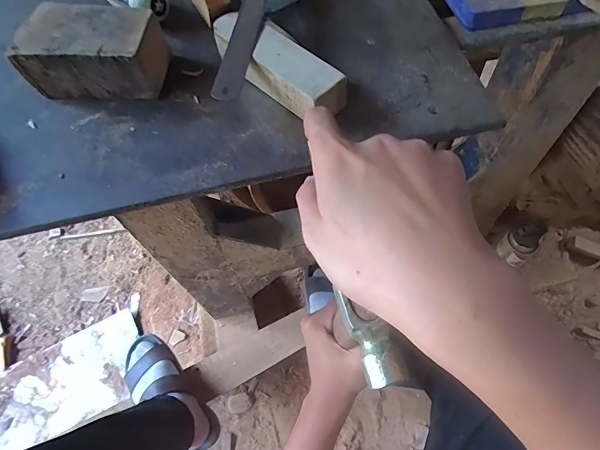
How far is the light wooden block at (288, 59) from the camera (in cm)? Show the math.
Opposite edges: (216, 19), (340, 110)
Real size ~ 12.6 cm
Apparent size = sqrt((340 - 216)**2 + (110 - 19)**2) = 154 px
Focal length ~ 370 px
Depth = focal length * real size / apparent size = 370 * 12.6 / 154 = 30.3 cm
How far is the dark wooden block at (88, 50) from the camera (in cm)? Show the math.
Opposite edges: (7, 48), (171, 57)
Real size ~ 13.1 cm
Apparent size = sqrt((171 - 7)**2 + (57 - 48)**2) = 164 px
Depth = focal length * real size / apparent size = 370 * 13.1 / 164 = 29.6 cm
